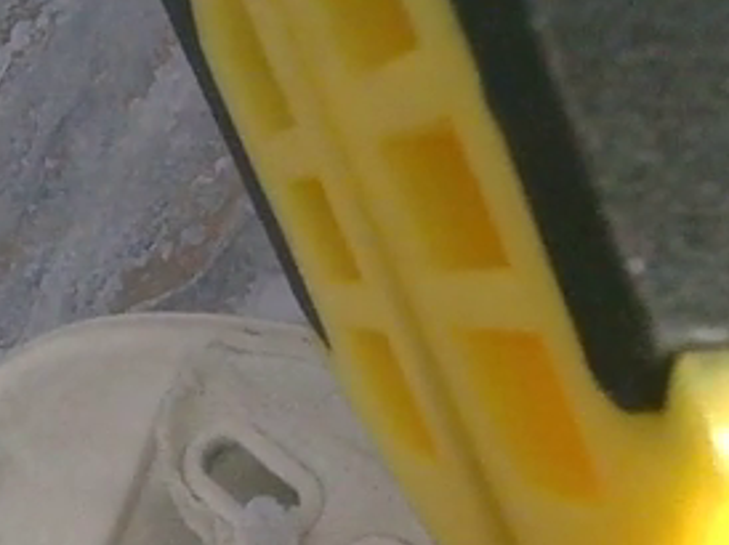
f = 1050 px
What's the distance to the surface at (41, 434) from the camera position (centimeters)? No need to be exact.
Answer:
16 cm
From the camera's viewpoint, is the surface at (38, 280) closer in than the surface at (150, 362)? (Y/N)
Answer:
N
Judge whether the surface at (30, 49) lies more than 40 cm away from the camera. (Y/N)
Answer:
N
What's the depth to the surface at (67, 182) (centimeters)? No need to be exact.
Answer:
24 cm
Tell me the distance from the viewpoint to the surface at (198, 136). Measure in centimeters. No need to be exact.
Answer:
24 cm
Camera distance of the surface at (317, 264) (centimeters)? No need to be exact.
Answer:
8 cm
